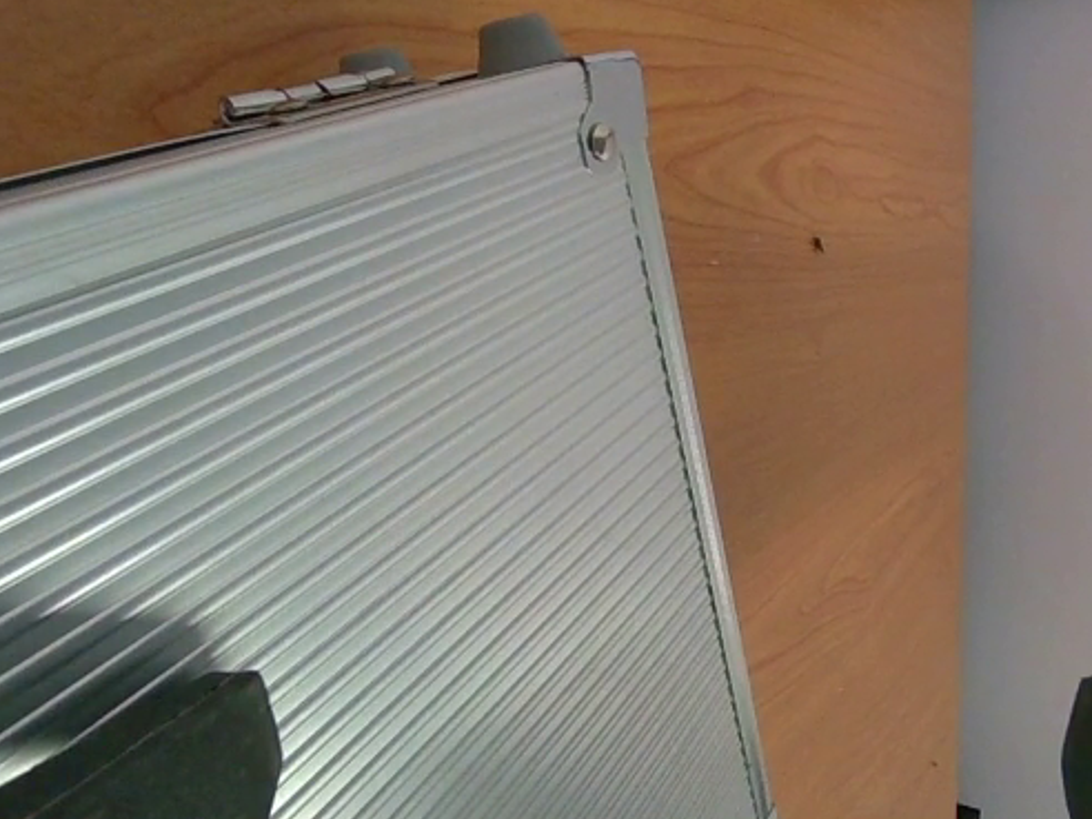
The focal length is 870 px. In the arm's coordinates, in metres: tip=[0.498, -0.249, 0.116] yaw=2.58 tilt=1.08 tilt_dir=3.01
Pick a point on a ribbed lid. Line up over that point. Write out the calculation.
Ribbed lid: at (338, 476)
Where the gripper would land: (391, 656)
Gap right in the picture ≈ -0.007 m
Gap up in the picture ≈ 0.025 m
Picture right, in the arm's axes = (cos(yaw), sin(yaw)) = (cos(2.58), sin(2.58)) = (-0.846, 0.533)
Picture up, in the arm's axes = (-sin(yaw), cos(yaw)) = (-0.533, -0.846)
Move = gap right · picture right + gap up · picture up = -0.007 · (-0.846, 0.533) + 0.025 · (-0.533, -0.846) = (-0.007, -0.025) m
New position = tip + move = (0.498, -0.249) + (-0.007, -0.025) = (0.491, -0.274) m
Distance to move = √((-0.007)² + (-0.025)²) = 0.026 m
Lined up already (within 0.02 m)? 0.026 ≥ 0.02, so no
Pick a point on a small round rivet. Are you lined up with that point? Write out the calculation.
Small round rivet: at (598, 143)
Where the gripper would land: (391, 656)
Gap right in the picture ≈ 0.046 m
Gap up in the picture ≈ 0.077 m
Picture right, in the arm's axes = (cos(yaw), sin(yaw)) = (cos(2.58), sin(2.58)) = (-0.846, 0.533)
Picture up, in the arm's axes = (-sin(yaw), cos(yaw)) = (-0.533, -0.846)
Move = gap right · picture right + gap up · picture up = 0.046 · (-0.846, 0.533) + 0.077 · (-0.533, -0.846) = (-0.080, -0.041) m
New position = tip + move = (0.498, -0.249) + (-0.080, -0.041) = (0.418, -0.290) m
Distance to move = √((-0.080)² + (-0.041)²) = 0.090 m
Lined up (within 0.02 m)? 0.090 ≥ 0.02, so no
